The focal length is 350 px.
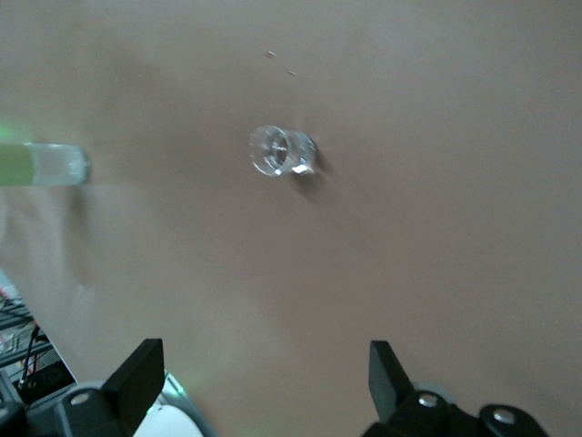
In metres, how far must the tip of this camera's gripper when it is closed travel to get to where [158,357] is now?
0.05

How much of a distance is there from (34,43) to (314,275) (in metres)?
0.72

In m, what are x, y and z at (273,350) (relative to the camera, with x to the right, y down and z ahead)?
(-0.026, 0.167, 0.453)

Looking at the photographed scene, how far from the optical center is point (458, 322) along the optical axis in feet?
1.08

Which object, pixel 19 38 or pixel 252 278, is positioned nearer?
pixel 252 278

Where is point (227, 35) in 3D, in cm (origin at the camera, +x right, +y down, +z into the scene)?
(-8.1, -22.8, 43.4)

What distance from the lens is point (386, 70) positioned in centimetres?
33.9

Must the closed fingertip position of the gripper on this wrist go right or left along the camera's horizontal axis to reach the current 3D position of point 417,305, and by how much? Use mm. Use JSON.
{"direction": "right", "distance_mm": 134}

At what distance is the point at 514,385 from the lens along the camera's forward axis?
12.23 inches

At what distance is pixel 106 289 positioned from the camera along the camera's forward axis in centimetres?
64.2

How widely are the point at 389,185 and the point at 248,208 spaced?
0.18 m

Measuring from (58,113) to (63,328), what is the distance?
44.8 cm

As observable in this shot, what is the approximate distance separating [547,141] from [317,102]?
0.21m

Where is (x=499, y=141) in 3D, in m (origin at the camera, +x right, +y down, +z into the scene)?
(0.175, -0.067, 0.296)

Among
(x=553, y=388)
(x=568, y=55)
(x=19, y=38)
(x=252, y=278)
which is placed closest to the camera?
(x=568, y=55)

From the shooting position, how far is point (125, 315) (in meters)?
0.62

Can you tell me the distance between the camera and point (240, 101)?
0.43 meters

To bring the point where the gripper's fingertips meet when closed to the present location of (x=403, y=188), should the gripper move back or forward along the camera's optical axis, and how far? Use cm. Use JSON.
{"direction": "forward", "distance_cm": 17.9}

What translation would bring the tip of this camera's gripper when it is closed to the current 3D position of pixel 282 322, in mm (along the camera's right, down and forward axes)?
(-3, 69, 276)

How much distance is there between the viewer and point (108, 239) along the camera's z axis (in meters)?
0.62

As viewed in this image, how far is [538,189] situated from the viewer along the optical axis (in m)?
0.29

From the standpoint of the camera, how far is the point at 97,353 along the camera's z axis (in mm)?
685

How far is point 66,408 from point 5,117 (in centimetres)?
94.3

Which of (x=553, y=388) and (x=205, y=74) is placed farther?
(x=205, y=74)

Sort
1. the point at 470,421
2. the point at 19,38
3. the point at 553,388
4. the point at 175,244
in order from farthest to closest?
the point at 19,38 → the point at 175,244 → the point at 553,388 → the point at 470,421

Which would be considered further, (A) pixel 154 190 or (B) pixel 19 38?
(B) pixel 19 38

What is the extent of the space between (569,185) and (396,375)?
25.3cm
